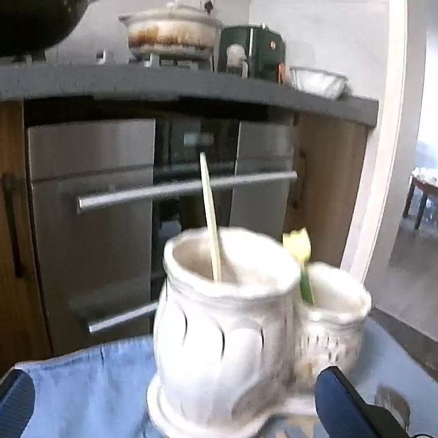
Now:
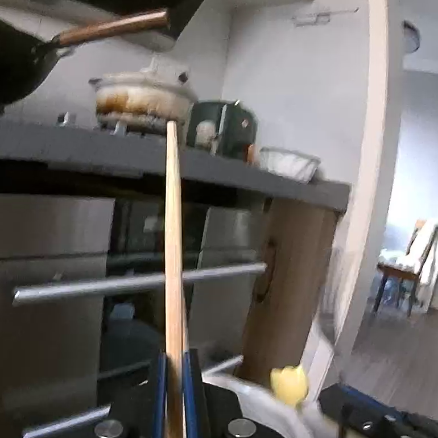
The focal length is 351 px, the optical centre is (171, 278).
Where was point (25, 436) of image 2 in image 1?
[91, 329]
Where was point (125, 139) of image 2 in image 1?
[161, 68]
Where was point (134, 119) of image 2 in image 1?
[166, 49]
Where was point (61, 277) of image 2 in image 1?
[116, 187]
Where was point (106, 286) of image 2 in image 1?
[154, 192]
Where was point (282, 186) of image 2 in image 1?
[312, 103]
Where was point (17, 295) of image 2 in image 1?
[80, 203]
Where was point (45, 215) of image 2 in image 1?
[97, 137]
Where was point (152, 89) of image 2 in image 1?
[179, 21]
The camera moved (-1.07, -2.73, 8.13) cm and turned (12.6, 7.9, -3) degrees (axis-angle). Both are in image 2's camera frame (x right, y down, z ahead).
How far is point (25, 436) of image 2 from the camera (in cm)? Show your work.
Same point in image 1: (91, 329)
Lens distortion: too large to triangulate
Estimated depth ≈ 42.8 cm
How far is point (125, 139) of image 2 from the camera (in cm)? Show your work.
Same point in image 1: (161, 68)
Lens distortion: too large to triangulate
Estimated depth ≈ 40.6 cm
